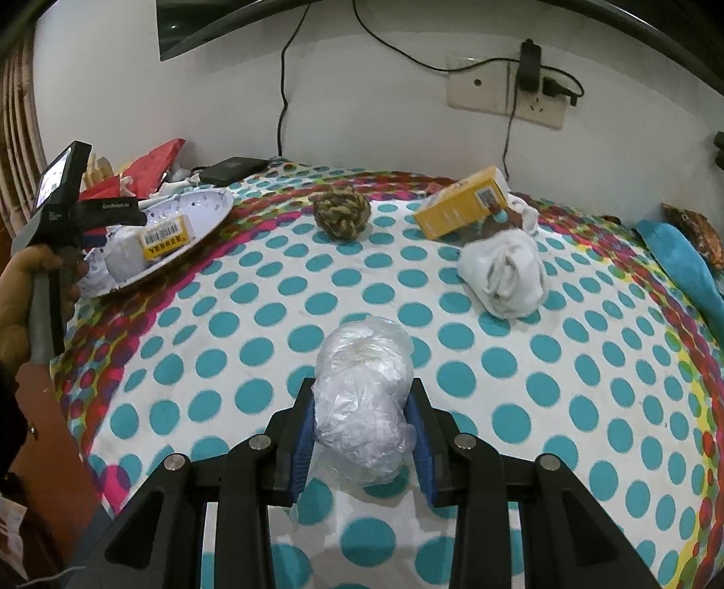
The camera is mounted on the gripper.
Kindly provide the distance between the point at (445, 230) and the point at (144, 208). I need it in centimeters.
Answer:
Approx. 50.9cm.
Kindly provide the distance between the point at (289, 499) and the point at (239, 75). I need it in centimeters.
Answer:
Approx. 63.0cm.
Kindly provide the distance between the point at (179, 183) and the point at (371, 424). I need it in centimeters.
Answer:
Approx. 56.8cm.
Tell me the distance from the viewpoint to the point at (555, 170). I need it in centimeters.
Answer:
Approx. 33.2cm.
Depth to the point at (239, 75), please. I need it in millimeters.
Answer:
Approx. 408mm.
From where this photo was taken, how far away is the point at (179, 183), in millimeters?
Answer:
Approx. 451mm.
